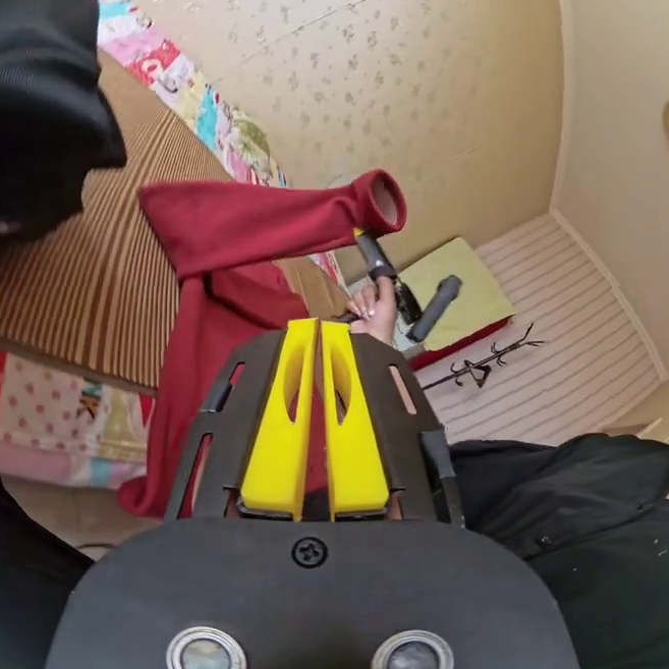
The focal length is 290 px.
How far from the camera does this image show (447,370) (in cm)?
310.8

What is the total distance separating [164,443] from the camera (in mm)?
336

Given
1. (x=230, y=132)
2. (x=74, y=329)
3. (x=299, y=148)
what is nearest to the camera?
(x=74, y=329)

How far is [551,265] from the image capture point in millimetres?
2980

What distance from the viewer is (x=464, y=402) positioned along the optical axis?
2.948m

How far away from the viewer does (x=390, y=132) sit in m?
1.930

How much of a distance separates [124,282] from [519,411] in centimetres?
341.0

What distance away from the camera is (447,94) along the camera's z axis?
1.692 metres

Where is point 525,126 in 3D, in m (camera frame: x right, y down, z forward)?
(1.929, -2.039, 2.023)

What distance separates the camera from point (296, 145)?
1.843 meters

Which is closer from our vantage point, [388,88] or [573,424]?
[388,88]

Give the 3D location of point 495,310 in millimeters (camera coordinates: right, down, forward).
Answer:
(1742, -258, 2831)

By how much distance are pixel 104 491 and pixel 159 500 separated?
0.251 ft

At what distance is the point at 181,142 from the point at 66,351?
843mm

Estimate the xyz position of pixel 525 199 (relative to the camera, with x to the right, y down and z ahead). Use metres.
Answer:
(2.412, -1.672, 2.898)

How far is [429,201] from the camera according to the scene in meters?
2.641

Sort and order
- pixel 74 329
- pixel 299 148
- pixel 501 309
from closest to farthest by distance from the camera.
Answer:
pixel 74 329, pixel 299 148, pixel 501 309

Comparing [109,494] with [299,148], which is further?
[299,148]

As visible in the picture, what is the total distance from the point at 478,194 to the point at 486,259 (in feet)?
3.066

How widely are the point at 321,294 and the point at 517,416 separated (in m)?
2.622

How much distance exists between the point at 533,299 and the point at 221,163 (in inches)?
136.29

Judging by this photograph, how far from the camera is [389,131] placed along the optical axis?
1.921 meters
